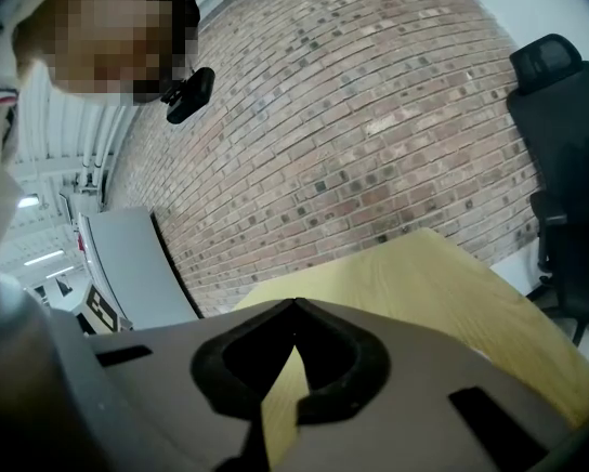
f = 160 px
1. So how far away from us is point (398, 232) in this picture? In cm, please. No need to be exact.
58 cm
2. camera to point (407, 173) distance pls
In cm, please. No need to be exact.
50 cm
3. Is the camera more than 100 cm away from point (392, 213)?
no
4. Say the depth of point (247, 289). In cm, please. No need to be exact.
97 cm
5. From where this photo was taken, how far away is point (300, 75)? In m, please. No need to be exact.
0.50 m
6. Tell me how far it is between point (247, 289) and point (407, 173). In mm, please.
1011 mm
